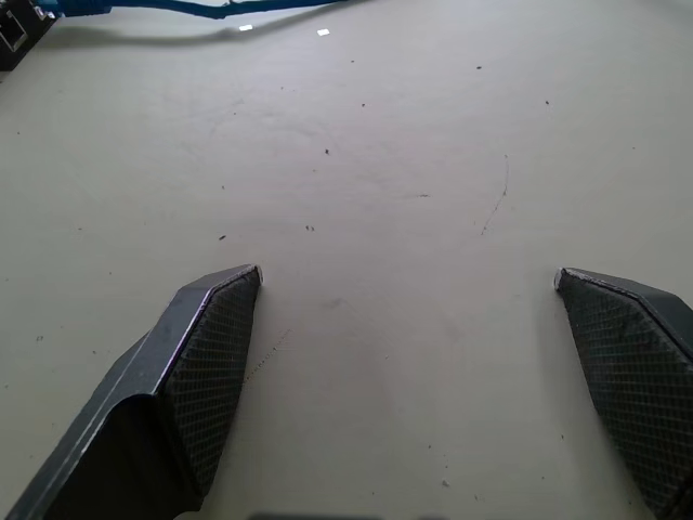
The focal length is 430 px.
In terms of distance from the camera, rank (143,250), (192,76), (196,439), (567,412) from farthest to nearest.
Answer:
1. (192,76)
2. (143,250)
3. (567,412)
4. (196,439)

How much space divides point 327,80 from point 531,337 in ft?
0.387

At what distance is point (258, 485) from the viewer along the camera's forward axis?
0.270 feet

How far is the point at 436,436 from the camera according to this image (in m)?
0.085

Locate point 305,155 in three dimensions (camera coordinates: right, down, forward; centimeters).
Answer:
(-1.1, -3.3, 13.7)

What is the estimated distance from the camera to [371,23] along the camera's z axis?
190mm

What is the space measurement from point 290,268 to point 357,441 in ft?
0.151

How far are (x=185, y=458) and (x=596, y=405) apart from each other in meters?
0.079

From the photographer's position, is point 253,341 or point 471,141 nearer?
point 253,341

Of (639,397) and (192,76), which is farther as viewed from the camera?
(192,76)

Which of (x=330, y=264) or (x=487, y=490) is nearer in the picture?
(x=487, y=490)

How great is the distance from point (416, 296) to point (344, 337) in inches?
0.81

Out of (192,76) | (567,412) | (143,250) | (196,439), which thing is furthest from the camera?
(192,76)

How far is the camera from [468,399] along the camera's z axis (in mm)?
90

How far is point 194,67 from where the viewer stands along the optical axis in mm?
173

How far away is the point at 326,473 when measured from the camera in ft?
0.271

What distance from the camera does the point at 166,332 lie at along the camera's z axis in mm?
67

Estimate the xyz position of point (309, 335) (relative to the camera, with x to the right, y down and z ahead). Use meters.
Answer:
(-0.007, 0.018, 0.100)

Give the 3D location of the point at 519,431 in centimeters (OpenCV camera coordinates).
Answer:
(3.6, 3.5, 8.5)

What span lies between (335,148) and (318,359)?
0.237 feet

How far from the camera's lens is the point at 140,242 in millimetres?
119

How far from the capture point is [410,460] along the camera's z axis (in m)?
0.083
